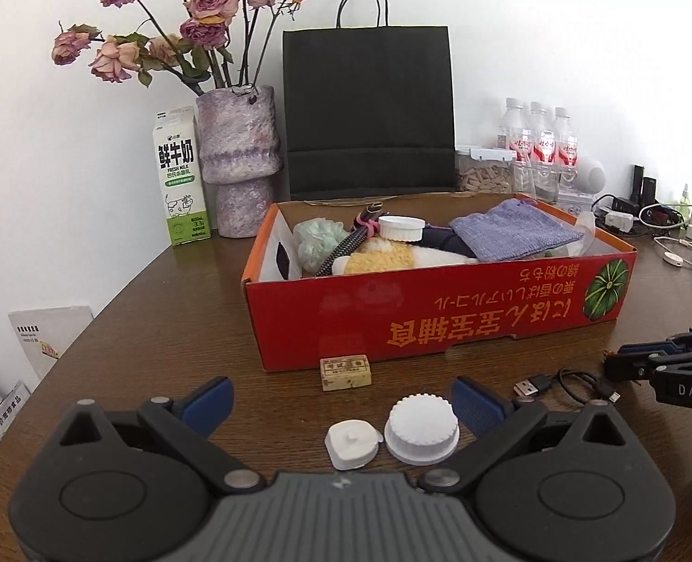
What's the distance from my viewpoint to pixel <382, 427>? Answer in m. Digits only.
0.181
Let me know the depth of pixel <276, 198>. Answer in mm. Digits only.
548
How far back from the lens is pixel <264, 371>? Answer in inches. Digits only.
9.1
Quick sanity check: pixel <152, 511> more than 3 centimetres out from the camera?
yes
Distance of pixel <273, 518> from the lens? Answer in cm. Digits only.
4.6
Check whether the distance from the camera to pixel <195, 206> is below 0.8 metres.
yes
